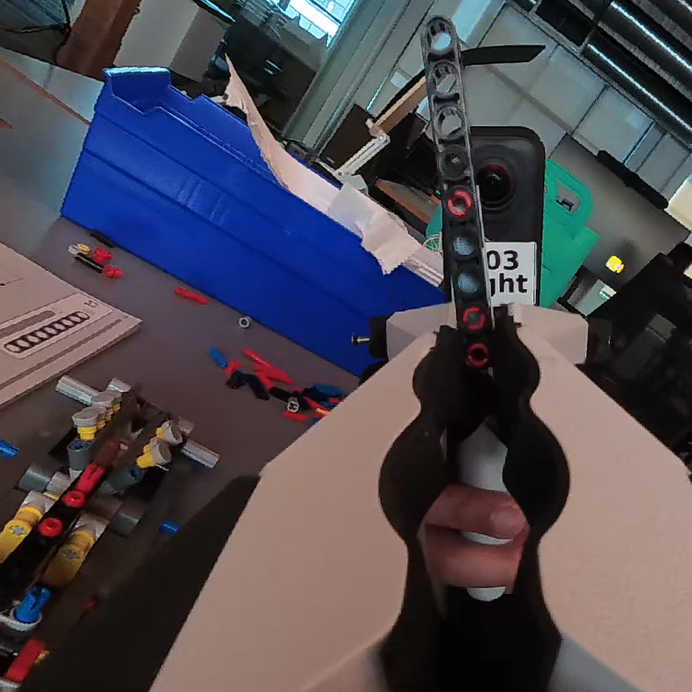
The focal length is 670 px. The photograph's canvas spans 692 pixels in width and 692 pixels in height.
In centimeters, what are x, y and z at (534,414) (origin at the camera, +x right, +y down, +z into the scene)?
(3.1, 1.2, 10.3)

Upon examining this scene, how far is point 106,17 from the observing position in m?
4.36

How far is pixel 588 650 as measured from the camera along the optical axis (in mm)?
64

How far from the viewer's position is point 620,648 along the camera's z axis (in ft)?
0.21

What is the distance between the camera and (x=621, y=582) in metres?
0.07

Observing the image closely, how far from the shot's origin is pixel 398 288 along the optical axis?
53.5cm

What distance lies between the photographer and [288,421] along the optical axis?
0.43m

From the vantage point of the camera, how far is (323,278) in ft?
1.75

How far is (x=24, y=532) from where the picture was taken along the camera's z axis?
8.65 inches

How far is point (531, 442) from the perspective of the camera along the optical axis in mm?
100
